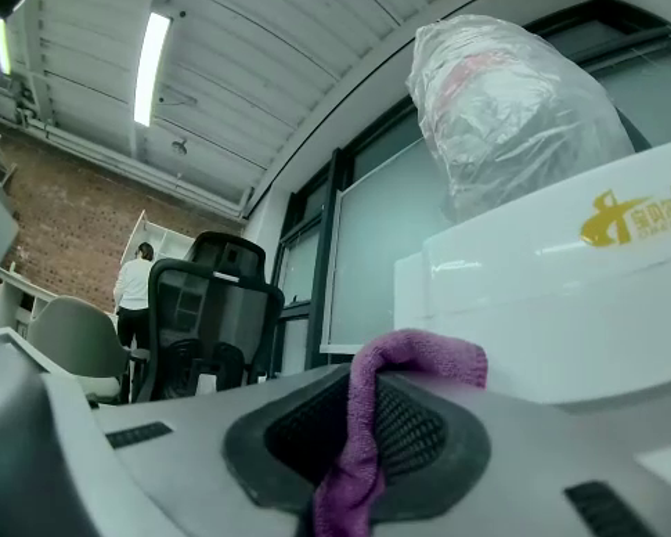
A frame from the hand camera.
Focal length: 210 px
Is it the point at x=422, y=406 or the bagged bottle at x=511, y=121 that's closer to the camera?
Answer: point at x=422, y=406
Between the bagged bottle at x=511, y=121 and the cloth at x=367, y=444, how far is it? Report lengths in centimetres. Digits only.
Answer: 26.2
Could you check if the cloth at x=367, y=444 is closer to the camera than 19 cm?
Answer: Yes.
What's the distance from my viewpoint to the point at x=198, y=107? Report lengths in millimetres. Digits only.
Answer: 1705
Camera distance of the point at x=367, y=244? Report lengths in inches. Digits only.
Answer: 49.2
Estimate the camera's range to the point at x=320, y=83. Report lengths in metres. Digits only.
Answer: 1.509
